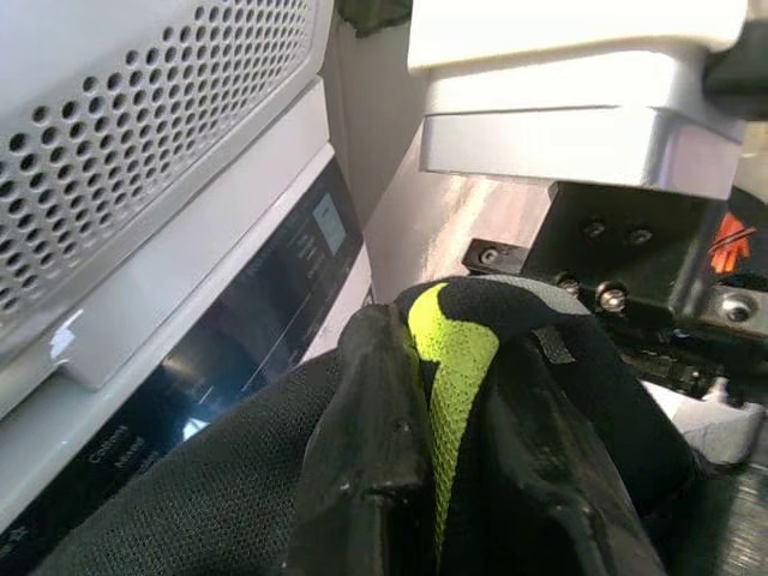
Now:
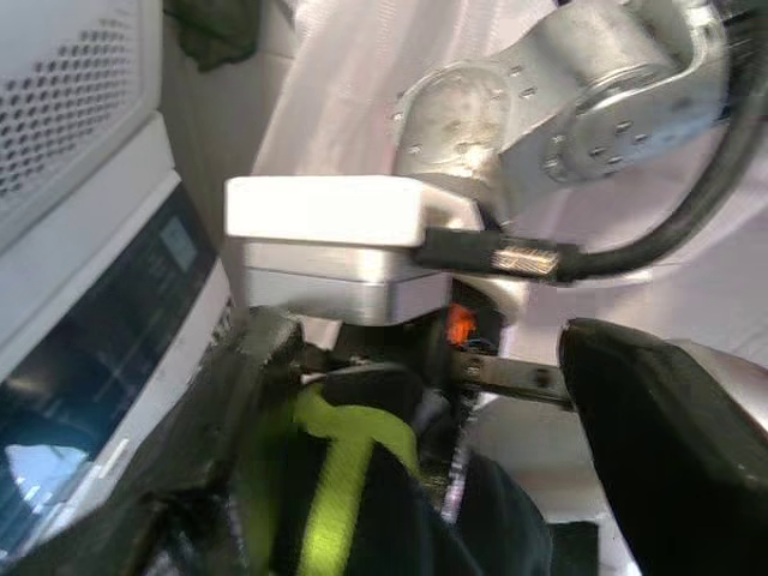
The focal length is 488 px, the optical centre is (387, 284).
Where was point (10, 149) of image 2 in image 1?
[189, 96]
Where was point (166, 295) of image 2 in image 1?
[314, 280]
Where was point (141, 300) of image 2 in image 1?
[291, 284]
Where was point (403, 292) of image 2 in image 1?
moved
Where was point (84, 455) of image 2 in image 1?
hidden
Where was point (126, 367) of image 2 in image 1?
[271, 358]
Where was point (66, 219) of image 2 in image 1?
[230, 186]
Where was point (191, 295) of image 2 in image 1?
[337, 282]
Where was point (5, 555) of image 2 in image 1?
hidden
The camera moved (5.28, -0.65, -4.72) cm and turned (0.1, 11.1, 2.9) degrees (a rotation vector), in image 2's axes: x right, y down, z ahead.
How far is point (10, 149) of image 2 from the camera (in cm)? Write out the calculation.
In image 1: (189, 96)
Lens distortion: small
With the camera's turn undone = (189, 96) rotated by (-0.1, -11.1, -2.9) degrees = (57, 90)
Shift in y = 90 - 149 = -59 px
Pixels from centre = 90 - 284 = -194 px
Depth = (focal length × move down - pixels from centre × move ahead) / shift = (488 × (-0.65) - (-194) × (-4.72)) / (-59) = (-317.2 - 915.68) / (-59) = -1232.88 / (-59) = 20.9 cm
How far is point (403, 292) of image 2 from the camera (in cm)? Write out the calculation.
In image 1: it moved, so can't triangulate
Depth by eye ≈ 10.0 cm
